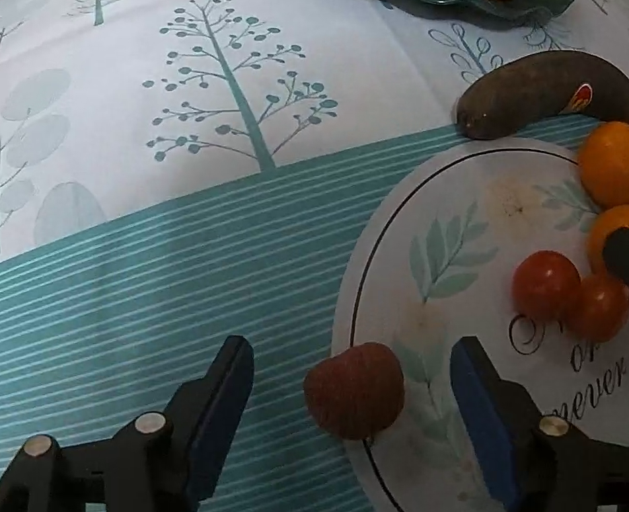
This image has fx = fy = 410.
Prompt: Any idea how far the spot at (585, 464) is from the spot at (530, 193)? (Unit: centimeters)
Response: It comes to 13.7 centimeters.

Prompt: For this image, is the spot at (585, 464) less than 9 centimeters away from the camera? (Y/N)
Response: Y

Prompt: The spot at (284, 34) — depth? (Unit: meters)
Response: 0.186 meters.

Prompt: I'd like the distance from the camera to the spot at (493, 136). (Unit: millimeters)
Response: Its depth is about 167 millimeters.

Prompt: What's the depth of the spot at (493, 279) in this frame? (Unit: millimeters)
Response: Roughly 151 millimeters from the viewpoint.

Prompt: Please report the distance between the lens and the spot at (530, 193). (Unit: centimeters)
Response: I'd estimate 16.6 centimeters.

